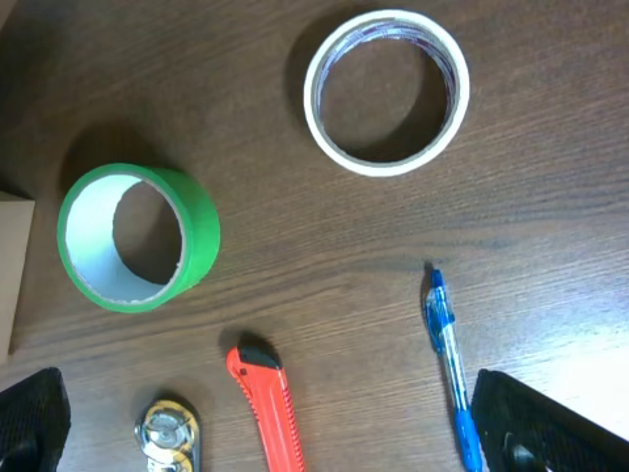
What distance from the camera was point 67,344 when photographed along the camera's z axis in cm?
30.9

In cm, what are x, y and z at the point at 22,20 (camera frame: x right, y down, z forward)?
(-21.1, -15.7, 28.6)

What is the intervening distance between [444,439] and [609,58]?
247 millimetres

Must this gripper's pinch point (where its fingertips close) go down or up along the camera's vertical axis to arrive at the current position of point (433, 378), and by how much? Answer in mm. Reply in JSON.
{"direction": "down", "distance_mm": 57}

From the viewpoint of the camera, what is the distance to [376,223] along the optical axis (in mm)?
274

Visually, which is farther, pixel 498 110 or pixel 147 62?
pixel 147 62

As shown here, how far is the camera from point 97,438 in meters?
0.315

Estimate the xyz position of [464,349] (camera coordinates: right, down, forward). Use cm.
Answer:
(9.4, 7.1, 27.7)

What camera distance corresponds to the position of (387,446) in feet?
0.949

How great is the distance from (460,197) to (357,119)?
3.10 inches

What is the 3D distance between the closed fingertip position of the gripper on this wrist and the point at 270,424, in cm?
21.1

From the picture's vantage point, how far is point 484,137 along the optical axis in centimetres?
26.2

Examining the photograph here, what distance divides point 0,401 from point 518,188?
0.267 metres

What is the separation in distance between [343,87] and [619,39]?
151mm

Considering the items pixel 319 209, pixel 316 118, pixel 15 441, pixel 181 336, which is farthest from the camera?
pixel 181 336

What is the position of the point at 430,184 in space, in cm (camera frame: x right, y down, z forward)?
(7.0, -3.2, 26.8)

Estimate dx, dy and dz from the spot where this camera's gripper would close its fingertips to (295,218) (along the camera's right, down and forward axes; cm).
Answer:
(-0.4, -4.6, 18.5)

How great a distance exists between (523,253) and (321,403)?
160mm

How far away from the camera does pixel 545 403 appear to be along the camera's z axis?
3.12 inches

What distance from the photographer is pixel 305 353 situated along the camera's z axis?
28.8cm

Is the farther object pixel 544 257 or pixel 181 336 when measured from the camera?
pixel 181 336

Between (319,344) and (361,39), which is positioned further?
(319,344)

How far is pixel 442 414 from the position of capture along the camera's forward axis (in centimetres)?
28.3

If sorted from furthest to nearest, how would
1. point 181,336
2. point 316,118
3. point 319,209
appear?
point 181,336 → point 319,209 → point 316,118

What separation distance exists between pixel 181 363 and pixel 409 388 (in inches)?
6.24

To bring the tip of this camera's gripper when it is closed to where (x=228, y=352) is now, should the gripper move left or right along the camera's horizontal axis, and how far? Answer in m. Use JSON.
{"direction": "left", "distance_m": 0.048}

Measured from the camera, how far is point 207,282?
0.954 feet
